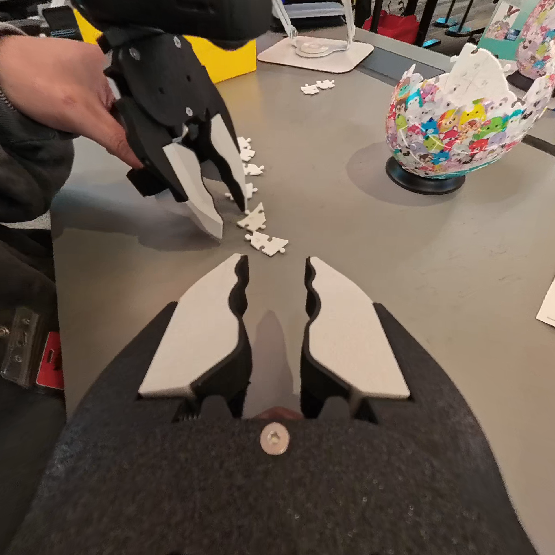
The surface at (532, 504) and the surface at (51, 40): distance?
It's about 427 mm.
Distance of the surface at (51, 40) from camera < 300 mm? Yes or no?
Yes
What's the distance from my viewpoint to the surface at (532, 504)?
Close to 133 mm.
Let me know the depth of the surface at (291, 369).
180 mm.
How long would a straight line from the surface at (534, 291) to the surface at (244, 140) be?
The distance is about 379 mm.
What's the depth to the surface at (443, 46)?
It's 2256 mm away.
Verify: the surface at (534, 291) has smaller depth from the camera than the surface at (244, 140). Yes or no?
Yes
